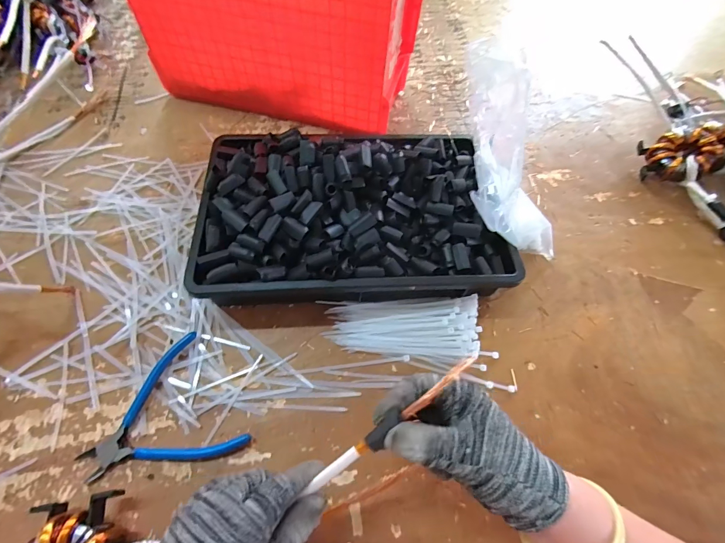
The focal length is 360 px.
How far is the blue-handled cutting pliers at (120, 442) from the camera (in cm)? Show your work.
Opposite edges: (194, 331), (86, 483)
Actual span parallel to the image plane ≈ 18.3 cm
Span in pixels = √((194 − 86)² + (483 − 331)²) = 186 px
Depth = focal length × actual span ÷ span in pixels = 360 × 18.3 ÷ 186 = 35.4 cm
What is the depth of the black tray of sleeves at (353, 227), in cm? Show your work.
Opposite edges: (184, 269), (522, 261)
Actual span parallel to the image plane ≈ 42.0 cm
Span in pixels = √((522 − 184)² + (269 − 261)²) = 338 px
Depth = focal length × actual span ÷ span in pixels = 360 × 42.0 ÷ 338 = 44.7 cm
